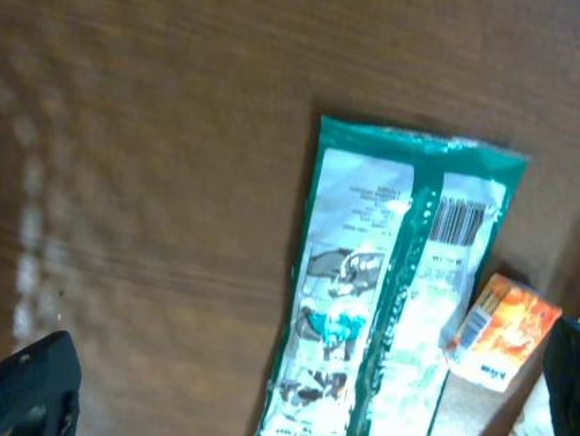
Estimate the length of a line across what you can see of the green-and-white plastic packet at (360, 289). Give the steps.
Physical size ≈ 12.7 cm
Edges: (291, 275), (464, 311)
Size in pixels = √((464 − 291)² + (311 − 275)²) = 177 px
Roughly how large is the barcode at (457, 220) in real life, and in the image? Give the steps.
Physical size ≈ 3.1 cm
Edges: (451, 245), (463, 200)
Size in pixels = √((463 − 451)² + (245 − 200)²) = 47 px
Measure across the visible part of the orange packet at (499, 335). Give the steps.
Physical size ≈ 7.8 cm
Edges: (469, 381), (529, 291)
Size in pixels = √((529 − 469)² + (381 − 291)²) = 108 px
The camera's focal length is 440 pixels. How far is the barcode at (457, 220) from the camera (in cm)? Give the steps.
Depth = focal length × physical size ÷ size in pixels = 440 × 3.1 ÷ 47 = 29.0 cm
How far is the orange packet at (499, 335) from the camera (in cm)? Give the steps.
Depth = focal length × physical size ÷ size in pixels = 440 × 7.8 ÷ 108 = 31.8 cm
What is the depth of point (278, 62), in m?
0.276
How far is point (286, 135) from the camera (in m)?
0.287
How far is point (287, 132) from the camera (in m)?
0.287
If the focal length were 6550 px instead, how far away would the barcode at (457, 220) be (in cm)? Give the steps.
Depth = focal length × physical size ÷ size in pixels = 6550 × 3.1 ÷ 47 = 432.0 cm
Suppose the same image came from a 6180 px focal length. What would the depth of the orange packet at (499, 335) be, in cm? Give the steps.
Depth = focal length × physical size ÷ size in pixels = 6180 × 7.8 ÷ 108 = 446.3 cm
